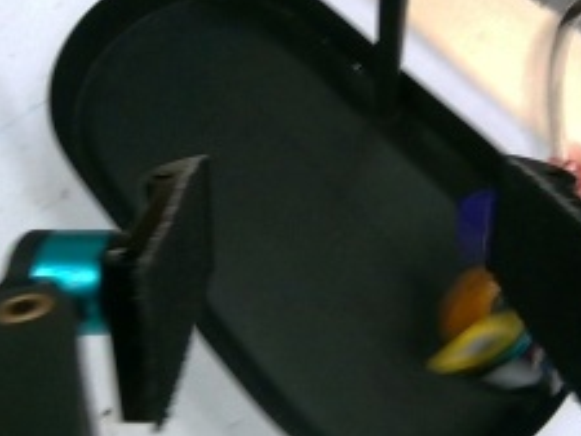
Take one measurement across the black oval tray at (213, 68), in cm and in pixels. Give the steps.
Physical size ≈ 14.6 cm
Edges: (210, 301), (451, 114)
Apparent size = √((451 − 210)² + (301 − 114)²) = 305 px
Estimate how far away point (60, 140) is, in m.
0.286
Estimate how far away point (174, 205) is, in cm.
8.9
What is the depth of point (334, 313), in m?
0.258
